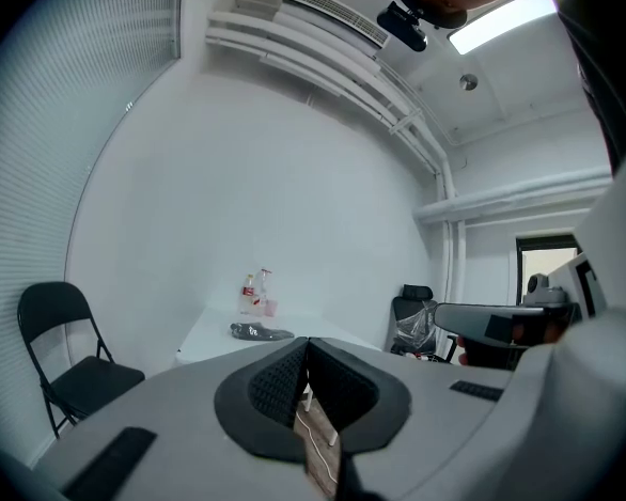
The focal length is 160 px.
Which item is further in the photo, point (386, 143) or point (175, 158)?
point (386, 143)

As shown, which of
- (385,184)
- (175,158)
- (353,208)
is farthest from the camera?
(385,184)

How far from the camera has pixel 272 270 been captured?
1054mm

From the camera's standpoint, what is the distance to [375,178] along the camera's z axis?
1653 millimetres

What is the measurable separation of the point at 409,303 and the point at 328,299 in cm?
101.6

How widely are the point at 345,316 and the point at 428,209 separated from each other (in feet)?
5.682

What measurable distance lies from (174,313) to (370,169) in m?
2.117

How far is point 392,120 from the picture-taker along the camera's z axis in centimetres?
144.0

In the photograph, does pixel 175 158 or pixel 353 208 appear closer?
pixel 175 158

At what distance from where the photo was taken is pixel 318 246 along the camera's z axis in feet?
4.054

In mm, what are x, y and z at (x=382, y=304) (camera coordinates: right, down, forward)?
(735, 564, 1561)

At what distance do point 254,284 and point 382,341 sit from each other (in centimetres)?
150.5

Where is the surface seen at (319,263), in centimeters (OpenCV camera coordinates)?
(5.4, 9.8, 122.8)

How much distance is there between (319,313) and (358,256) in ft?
1.979

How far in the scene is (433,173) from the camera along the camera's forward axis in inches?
77.58

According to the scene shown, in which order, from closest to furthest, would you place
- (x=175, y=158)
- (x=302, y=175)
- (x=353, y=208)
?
(x=175, y=158) → (x=302, y=175) → (x=353, y=208)

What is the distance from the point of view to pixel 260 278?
3.278 ft

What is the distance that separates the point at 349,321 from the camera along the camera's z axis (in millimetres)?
1338

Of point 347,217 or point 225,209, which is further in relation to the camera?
point 347,217

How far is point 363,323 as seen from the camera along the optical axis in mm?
1418

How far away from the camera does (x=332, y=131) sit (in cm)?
143.0

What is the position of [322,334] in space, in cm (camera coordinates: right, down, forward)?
(5.0, 44.5, 78.5)

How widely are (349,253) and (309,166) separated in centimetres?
81.5
